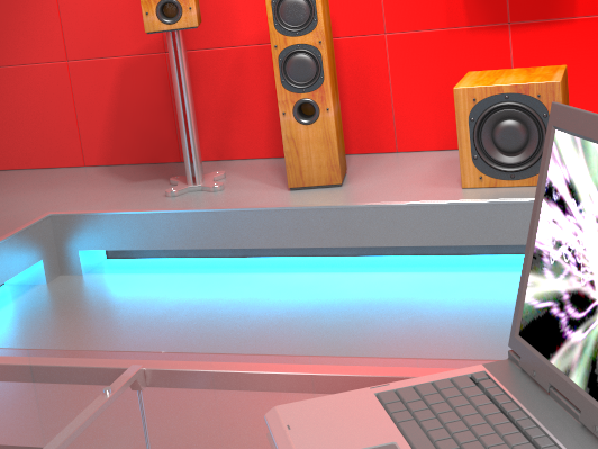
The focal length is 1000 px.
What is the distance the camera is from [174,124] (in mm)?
4459

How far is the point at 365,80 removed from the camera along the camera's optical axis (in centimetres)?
413

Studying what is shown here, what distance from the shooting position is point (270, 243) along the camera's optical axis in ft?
11.8

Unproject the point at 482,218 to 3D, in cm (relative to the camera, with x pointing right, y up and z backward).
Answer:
(61, 2, -333)

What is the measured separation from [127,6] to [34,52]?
542 millimetres

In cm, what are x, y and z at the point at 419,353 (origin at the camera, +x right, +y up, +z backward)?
(34, -36, -283)

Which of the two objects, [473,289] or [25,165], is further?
[25,165]

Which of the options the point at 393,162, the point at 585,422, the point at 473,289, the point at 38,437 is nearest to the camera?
the point at 585,422

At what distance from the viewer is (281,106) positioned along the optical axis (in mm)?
3670

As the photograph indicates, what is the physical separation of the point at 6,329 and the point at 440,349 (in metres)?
1.50

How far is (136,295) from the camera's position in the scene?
3590 millimetres

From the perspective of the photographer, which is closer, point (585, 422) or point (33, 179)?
point (585, 422)

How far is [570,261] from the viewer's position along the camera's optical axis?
3.13 ft

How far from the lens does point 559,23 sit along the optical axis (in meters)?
3.82

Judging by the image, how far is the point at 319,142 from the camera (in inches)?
145

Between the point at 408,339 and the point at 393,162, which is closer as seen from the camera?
the point at 408,339

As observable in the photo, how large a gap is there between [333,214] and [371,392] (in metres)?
2.47

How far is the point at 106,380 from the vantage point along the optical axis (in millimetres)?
1183

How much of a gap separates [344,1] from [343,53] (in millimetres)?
214

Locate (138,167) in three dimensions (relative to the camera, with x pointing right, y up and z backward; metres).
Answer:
(-0.73, 0.26, -4.52)

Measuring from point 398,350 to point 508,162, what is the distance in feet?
2.98

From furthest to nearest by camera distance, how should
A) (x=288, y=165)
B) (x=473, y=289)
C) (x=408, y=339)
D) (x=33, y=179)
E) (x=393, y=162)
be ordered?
(x=33, y=179)
(x=393, y=162)
(x=288, y=165)
(x=473, y=289)
(x=408, y=339)

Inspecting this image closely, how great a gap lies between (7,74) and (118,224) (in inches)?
51.9
